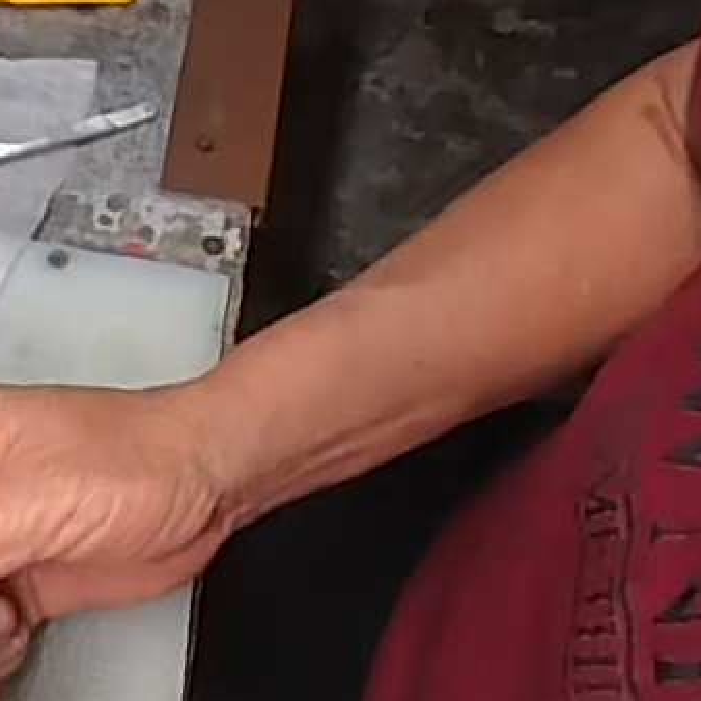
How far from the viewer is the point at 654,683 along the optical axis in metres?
0.271

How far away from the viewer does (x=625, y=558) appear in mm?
288

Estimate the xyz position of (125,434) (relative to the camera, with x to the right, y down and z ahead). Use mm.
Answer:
(-56, 21, 301)

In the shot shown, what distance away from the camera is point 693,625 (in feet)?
0.866

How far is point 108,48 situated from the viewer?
1.479 ft

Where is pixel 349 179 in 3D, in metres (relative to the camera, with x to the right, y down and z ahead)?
(-0.003, -0.169, 1.204)

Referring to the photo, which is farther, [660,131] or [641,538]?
[660,131]

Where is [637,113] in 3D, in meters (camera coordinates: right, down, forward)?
(0.083, -0.070, 0.372)

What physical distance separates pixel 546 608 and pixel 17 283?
0.192m

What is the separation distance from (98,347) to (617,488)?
0.570ft

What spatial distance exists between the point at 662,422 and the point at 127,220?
208mm

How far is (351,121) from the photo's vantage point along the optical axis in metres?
1.232

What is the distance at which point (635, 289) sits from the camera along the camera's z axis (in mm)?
367

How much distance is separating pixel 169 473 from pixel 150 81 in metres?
0.200

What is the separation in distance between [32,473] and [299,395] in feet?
0.253

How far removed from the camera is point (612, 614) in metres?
0.288

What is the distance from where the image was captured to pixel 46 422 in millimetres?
297

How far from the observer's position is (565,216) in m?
0.365

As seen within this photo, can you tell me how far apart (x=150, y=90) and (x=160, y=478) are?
19.8 centimetres
